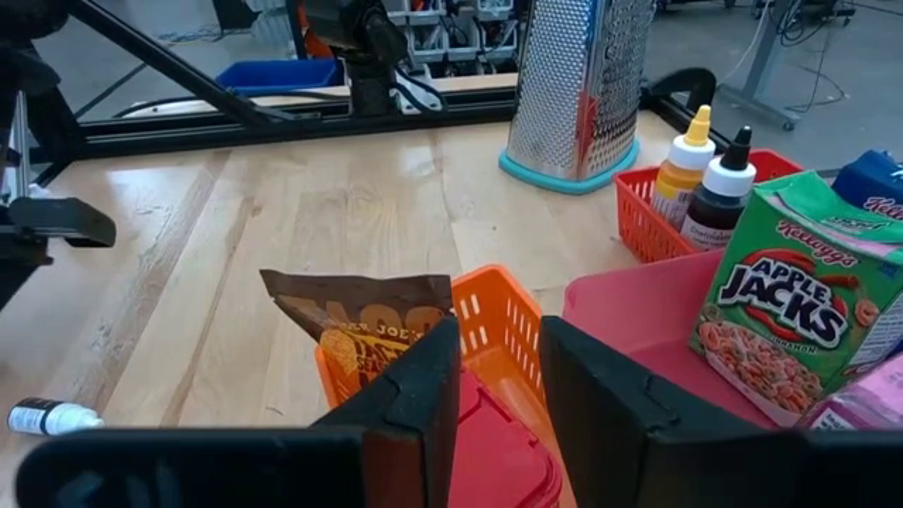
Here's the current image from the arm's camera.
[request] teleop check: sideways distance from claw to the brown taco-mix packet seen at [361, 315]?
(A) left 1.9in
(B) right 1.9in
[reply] (A) left 1.9in
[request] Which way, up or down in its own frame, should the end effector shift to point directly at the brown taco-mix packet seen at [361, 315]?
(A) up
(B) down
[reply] (B) down
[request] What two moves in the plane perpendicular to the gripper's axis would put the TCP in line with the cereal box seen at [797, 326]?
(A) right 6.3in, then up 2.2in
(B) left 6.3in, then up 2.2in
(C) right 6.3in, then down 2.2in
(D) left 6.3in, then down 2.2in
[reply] (C) right 6.3in, then down 2.2in
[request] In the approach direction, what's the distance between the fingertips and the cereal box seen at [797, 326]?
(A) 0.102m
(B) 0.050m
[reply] (A) 0.102m
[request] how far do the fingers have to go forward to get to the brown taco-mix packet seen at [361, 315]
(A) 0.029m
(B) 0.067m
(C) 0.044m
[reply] (B) 0.067m
